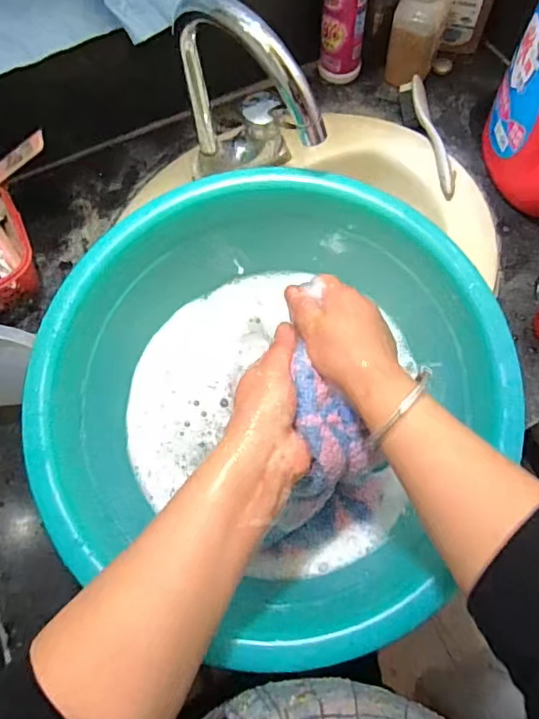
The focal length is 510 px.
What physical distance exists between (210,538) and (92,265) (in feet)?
0.823

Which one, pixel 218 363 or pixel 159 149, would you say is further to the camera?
pixel 159 149

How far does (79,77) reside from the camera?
0.671 m

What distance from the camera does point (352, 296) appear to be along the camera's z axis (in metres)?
0.405

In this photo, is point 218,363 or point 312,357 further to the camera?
point 218,363

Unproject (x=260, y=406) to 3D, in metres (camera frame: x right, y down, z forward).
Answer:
(-0.006, 0.031, 0.356)

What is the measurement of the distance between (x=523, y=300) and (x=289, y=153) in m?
0.358

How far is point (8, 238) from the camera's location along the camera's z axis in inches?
24.27

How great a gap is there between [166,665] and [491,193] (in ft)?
2.123

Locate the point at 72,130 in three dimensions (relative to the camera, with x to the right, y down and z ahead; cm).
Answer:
(-27.6, -32.2, 70.5)

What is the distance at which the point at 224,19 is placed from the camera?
15.76 inches

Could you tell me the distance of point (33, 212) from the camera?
0.682 metres

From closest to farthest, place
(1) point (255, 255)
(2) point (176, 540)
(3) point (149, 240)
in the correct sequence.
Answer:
(2) point (176, 540) < (3) point (149, 240) < (1) point (255, 255)

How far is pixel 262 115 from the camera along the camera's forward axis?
0.592m

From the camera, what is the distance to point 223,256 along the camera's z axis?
0.521 metres

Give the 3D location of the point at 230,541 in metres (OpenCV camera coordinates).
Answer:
(-0.024, 0.110, 0.328)

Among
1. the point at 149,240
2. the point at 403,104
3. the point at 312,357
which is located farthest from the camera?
the point at 403,104

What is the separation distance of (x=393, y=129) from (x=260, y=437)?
0.544m

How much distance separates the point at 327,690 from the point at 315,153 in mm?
614

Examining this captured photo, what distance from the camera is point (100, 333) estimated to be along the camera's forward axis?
46.8cm

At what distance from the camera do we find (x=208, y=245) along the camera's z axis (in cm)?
50.3

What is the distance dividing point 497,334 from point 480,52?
2.011 feet
